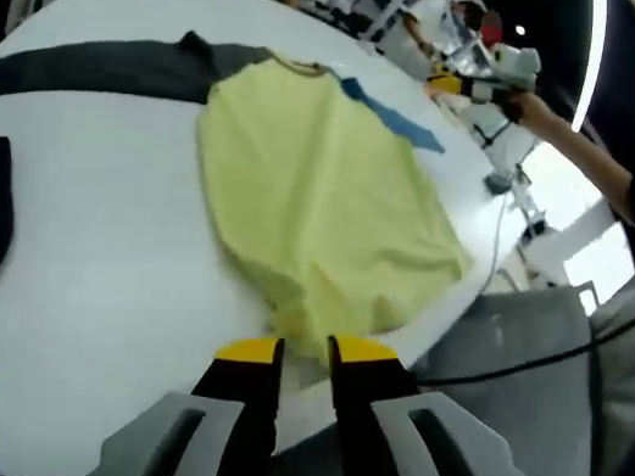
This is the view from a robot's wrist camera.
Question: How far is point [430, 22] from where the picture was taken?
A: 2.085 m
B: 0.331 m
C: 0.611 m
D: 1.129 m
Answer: D

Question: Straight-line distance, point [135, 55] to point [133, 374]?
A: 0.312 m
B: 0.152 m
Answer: A

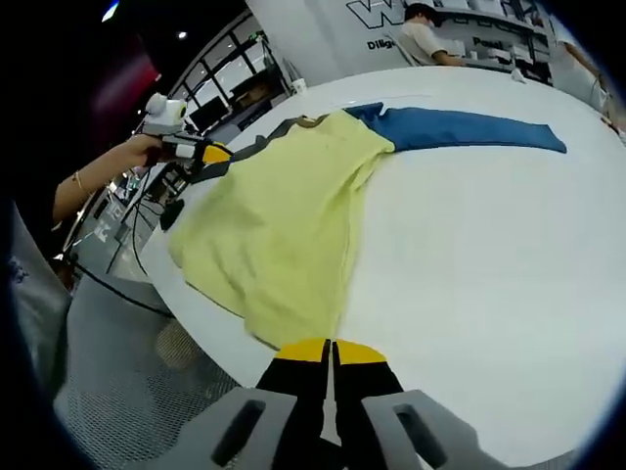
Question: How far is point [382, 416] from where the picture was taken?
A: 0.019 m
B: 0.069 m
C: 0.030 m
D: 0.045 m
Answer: D

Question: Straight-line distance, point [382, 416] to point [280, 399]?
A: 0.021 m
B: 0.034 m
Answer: B

